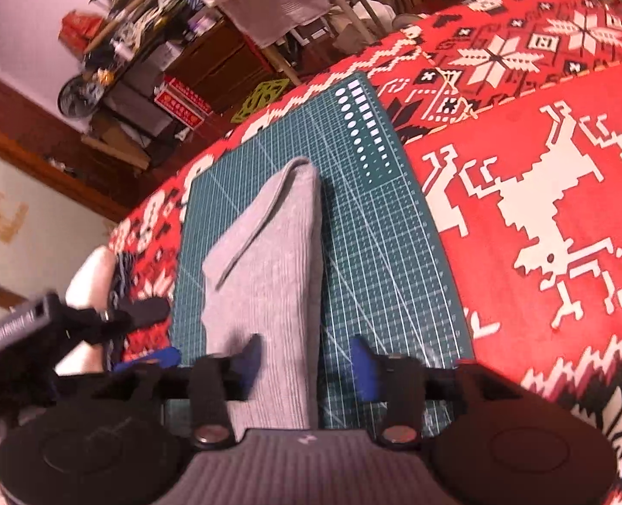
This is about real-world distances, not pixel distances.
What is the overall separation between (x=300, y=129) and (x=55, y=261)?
1.617 m

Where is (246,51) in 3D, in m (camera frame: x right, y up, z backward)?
(-0.359, 1.139, -1.523)

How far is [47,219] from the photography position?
4.234ft

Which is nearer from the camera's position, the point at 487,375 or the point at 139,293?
the point at 487,375

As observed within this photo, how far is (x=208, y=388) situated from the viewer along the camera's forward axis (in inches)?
2.73

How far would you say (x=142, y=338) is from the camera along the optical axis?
0.375 m

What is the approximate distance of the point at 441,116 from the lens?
24.6 cm

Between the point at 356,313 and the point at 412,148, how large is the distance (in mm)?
145

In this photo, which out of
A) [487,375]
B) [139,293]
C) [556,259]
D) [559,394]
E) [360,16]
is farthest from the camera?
[360,16]

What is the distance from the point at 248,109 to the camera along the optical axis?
1505 mm

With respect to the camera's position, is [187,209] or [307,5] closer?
[187,209]

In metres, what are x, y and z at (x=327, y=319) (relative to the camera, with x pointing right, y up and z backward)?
(0.012, -0.048, -0.229)

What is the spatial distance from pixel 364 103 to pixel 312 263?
192 mm

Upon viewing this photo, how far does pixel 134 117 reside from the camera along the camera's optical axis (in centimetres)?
212.7

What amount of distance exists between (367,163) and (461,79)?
0.131 metres

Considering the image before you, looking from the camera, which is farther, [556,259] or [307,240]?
[307,240]

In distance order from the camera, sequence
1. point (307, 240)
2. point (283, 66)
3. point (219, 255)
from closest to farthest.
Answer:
point (307, 240), point (219, 255), point (283, 66)

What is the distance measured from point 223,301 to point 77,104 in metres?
2.496

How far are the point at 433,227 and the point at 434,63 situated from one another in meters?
0.201

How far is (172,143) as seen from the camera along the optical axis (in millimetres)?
2178

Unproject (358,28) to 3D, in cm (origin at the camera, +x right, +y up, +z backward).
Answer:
(16.0, 73.7, -85.3)

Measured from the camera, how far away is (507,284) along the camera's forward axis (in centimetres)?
16.5

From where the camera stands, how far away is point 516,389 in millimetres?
64
